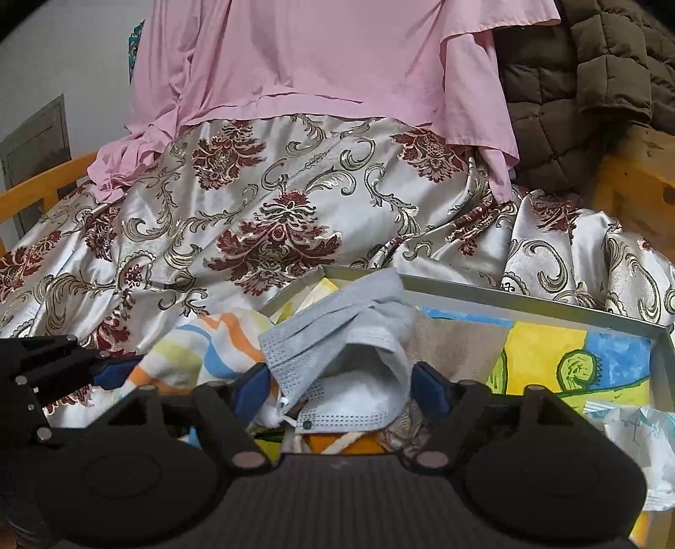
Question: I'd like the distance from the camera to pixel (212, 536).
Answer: 35 mm

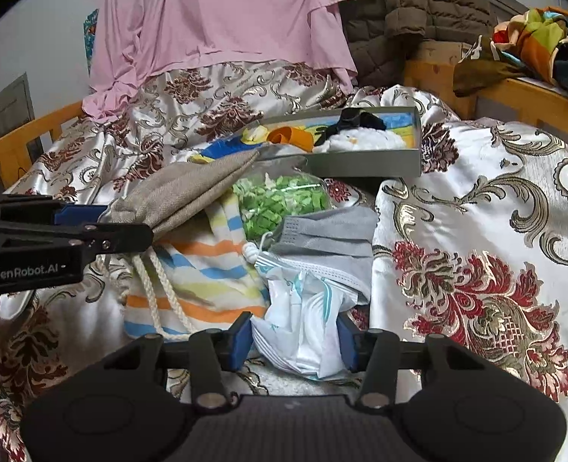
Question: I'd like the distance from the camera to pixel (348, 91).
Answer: 752 mm

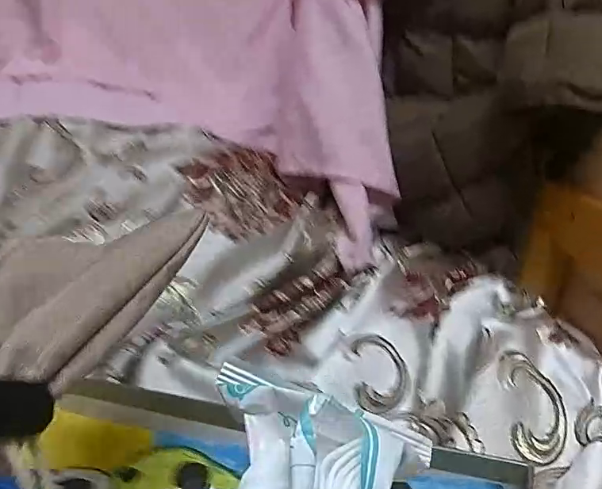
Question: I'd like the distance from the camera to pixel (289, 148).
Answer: 668 mm

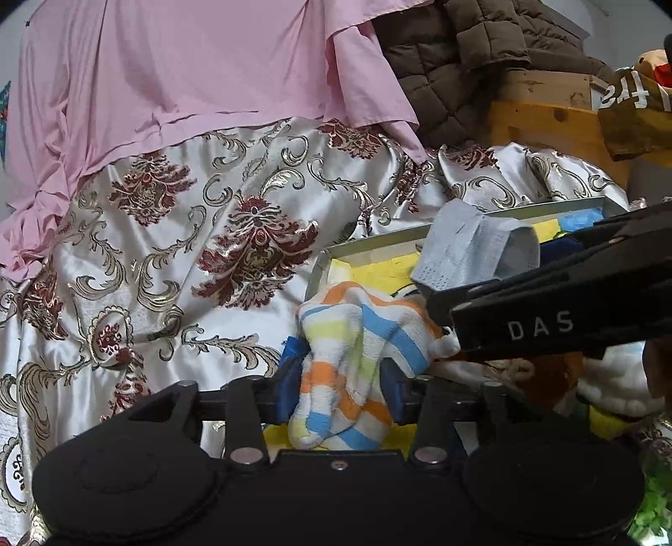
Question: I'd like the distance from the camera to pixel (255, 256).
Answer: 359 mm

